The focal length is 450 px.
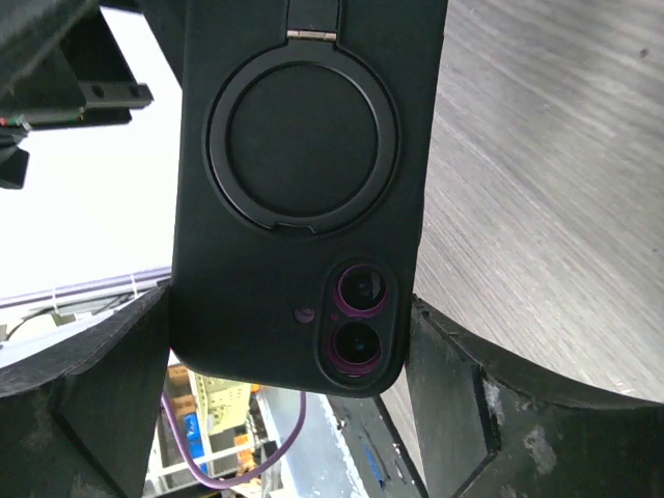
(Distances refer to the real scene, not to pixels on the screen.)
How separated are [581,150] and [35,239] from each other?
0.735m

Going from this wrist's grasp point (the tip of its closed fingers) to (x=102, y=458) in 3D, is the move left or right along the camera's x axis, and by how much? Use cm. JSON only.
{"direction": "left", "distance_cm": 3.1}

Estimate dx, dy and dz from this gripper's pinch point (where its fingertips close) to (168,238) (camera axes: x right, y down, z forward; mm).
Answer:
(-271, -36, 612)

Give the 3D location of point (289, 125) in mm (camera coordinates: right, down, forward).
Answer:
(-12, -35, 126)

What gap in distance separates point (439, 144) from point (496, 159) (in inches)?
1.60

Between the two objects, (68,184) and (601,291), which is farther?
(68,184)

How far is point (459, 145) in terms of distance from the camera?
0.220 metres

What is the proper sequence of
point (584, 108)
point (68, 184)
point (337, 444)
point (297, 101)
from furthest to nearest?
1. point (68, 184)
2. point (337, 444)
3. point (584, 108)
4. point (297, 101)

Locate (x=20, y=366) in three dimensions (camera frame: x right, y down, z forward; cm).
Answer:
(-5.8, 2.2, 7.8)

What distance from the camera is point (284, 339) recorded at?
0.429 feet

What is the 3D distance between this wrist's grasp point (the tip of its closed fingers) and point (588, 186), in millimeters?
111

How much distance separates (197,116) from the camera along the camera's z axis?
0.419ft

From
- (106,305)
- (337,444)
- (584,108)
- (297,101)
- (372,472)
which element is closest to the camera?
(297,101)

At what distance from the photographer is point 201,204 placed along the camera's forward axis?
130 millimetres

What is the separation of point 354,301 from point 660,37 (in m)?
0.114

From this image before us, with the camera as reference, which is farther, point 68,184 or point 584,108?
point 68,184

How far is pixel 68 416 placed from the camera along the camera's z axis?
7.2cm

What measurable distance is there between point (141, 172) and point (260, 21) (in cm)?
59.6

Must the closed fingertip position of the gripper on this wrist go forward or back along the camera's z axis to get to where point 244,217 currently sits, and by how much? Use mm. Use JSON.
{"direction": "back", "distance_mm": 20}

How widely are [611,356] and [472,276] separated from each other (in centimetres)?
7.4

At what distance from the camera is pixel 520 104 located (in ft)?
0.598

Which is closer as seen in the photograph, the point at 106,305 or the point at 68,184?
the point at 68,184

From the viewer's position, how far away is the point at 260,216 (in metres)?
0.128

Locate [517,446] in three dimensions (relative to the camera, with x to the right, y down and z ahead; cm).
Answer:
(2.8, 3.1, 7.1)

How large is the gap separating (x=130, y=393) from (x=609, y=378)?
161 mm

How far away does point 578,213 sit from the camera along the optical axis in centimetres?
16.8

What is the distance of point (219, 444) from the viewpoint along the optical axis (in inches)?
143.60
